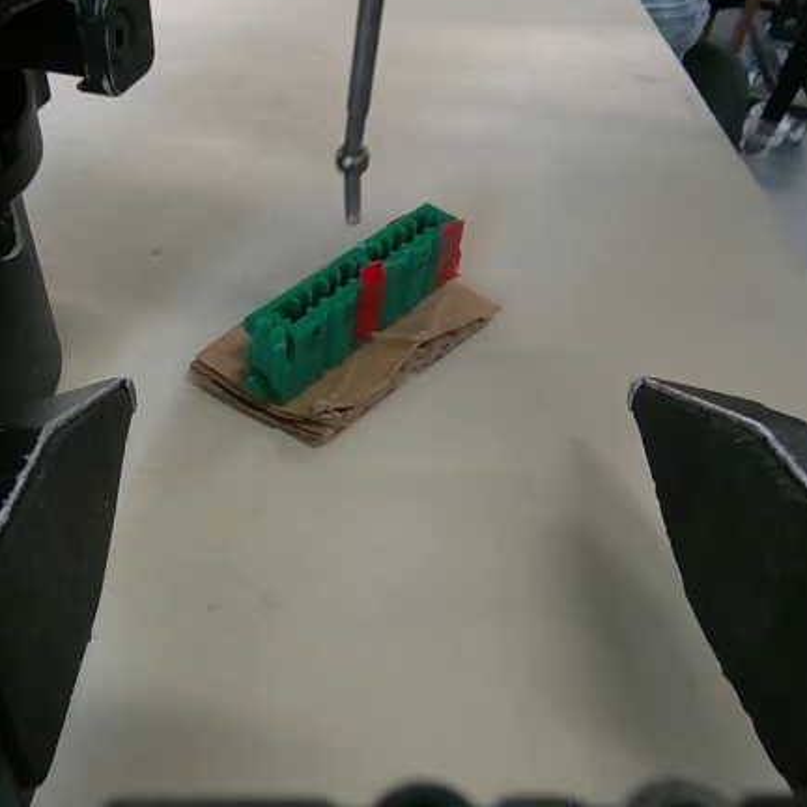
The small green-and-red block is approximately 0.014 m in width.
The depth of the small green-and-red block is 0.117 m.
